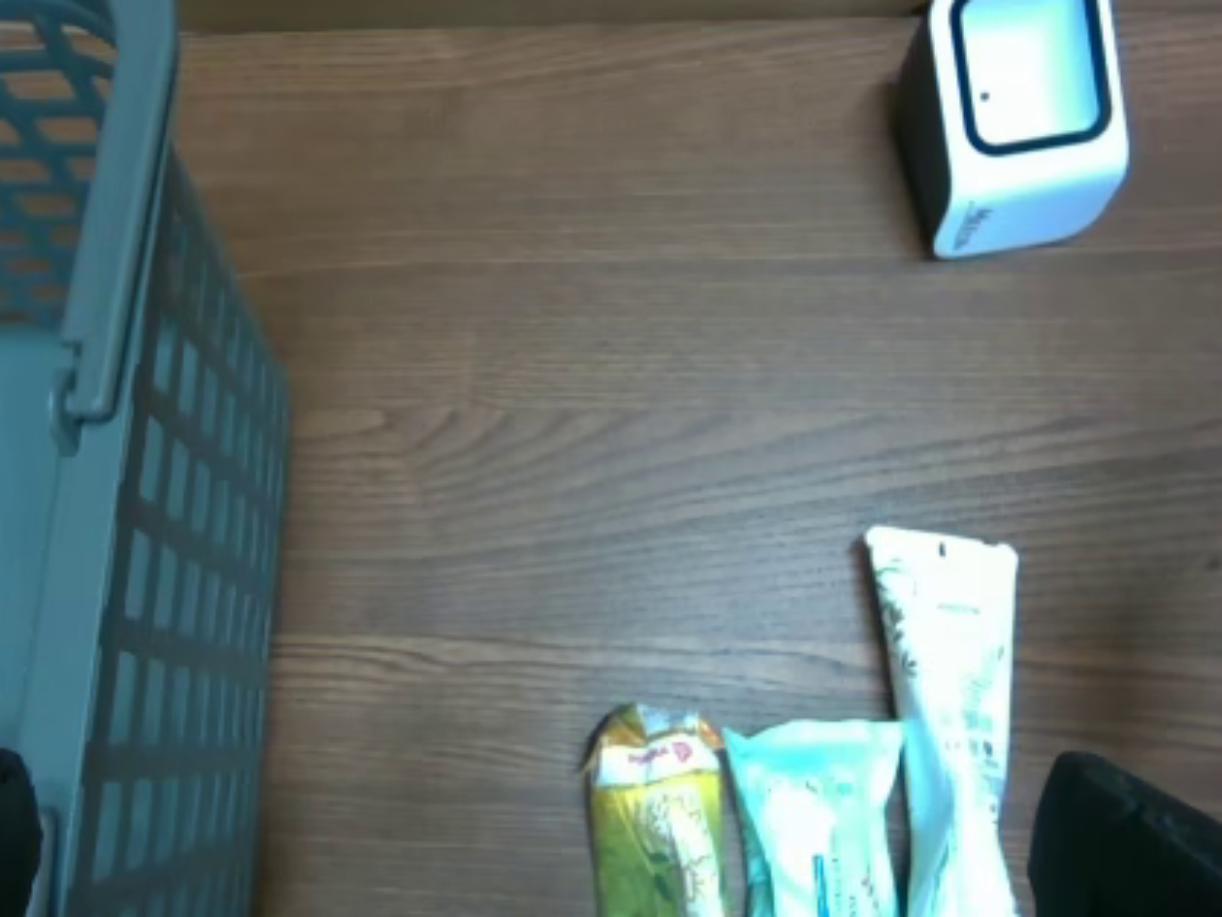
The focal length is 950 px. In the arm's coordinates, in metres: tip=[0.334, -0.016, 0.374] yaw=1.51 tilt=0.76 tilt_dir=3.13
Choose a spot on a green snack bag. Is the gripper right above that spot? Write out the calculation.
Green snack bag: at (653, 764)
Spot straight below the gripper: (554, 774)
Error right in the picture ≈ 0.045 m
Error up in the picture ≈ 0.005 m
Picture right, in the arm's axes = (cos(yaw), sin(yaw)) = (cos(1.51), sin(1.51)) = (0.061, 0.998)
Picture up, in the arm's axes = (-sin(yaw), cos(yaw)) = (-0.998, 0.061)
Move = error right × picture right + error up × picture up = 0.045 × (0.061, 0.998) + 0.005 × (-0.998, 0.061) = (-0.002, 0.045) m
Target = tip + move = (0.334, -0.016) + (-0.002, 0.045) = (0.332, 0.029) m
Distance to move = √((-0.002)² + 0.045²) = 0.045 m
Lined up (within 0.02 m)? 0.045 ≥ 0.02, so no
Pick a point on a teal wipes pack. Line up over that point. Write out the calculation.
Teal wipes pack: at (816, 769)
Spot straight below the gripper: (554, 774)
Error right in the picture ≈ 0.119 m
Error up in the picture ≈ 0.003 m
Picture right, in the arm's axes = (cos(yaw), sin(yaw)) = (cos(1.51), sin(1.51)) = (0.061, 0.998)
Picture up, in the arm's axes = (-sin(yaw), cos(yaw)) = (-0.998, 0.061)
Move = error right × picture right + error up × picture up = 0.119 × (0.061, 0.998) + 0.003 × (-0.998, 0.061) = (0.004, 0.119) m
Target = tip + move = (0.334, -0.016) + (0.004, 0.119) = (0.338, 0.103) m
Distance to move = √(0.004² + 0.119²) = 0.119 m
Lined up to begin with (within 0.02 m)? 0.119 ≥ 0.02, so no
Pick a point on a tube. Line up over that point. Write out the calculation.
Tube: at (944, 574)
Spot straight below the gripper: (554, 774)
Error right in the picture ≈ 0.188 m
Error up in the picture ≈ 0.093 m
Picture right, in the arm's axes = (cos(yaw), sin(yaw)) = (cos(1.51), sin(1.51)) = (0.061, 0.998)
Picture up, in the arm's axes = (-sin(yaw), cos(yaw)) = (-0.998, 0.061)
Move = error right × picture right + error up × picture up = 0.188 × (0.061, 0.998) + 0.093 × (-0.998, 0.061) = (-0.081, 0.193) m
Target = tip + move = (0.334, -0.016) + (-0.081, 0.193) = (0.253, 0.177) m
Distance to move = √((-0.081)² + 0.193²) = 0.209 m
Lined up to begin with (within 0.02 m)? 0.209 ≥ 0.02, so no
